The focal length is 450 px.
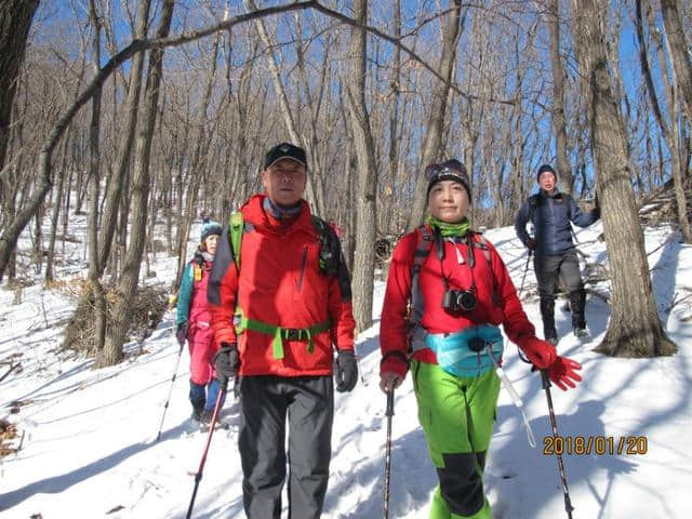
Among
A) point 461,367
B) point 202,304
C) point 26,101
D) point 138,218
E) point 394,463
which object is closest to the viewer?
point 461,367

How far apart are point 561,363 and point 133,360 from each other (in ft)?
28.1

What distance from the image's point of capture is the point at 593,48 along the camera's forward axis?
5.03m

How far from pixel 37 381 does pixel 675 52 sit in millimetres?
12152

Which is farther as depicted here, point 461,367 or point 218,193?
point 218,193

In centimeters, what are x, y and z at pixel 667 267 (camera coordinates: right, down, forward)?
(515, 13, 725)

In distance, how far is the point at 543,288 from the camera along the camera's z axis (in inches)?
219

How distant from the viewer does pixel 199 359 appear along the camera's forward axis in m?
4.78

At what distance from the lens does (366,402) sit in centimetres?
496

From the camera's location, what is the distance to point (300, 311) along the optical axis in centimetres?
245

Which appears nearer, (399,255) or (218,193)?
(399,255)

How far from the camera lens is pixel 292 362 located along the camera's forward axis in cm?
240

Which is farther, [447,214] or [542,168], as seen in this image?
[542,168]

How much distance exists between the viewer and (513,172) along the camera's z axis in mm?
24297

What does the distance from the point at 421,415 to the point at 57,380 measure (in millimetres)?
8885

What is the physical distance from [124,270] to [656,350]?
8.47 metres

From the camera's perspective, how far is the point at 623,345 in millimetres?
4684

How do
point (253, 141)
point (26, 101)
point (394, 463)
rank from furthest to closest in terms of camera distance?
1. point (253, 141)
2. point (26, 101)
3. point (394, 463)

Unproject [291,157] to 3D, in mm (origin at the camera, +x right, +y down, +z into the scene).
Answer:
(-311, -582, 2580)

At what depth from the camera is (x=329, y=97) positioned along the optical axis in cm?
1856

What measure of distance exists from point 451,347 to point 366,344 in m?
4.54

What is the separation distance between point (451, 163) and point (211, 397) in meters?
3.61

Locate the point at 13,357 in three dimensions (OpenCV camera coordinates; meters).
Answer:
(-7.83, 2.31, 10.68)
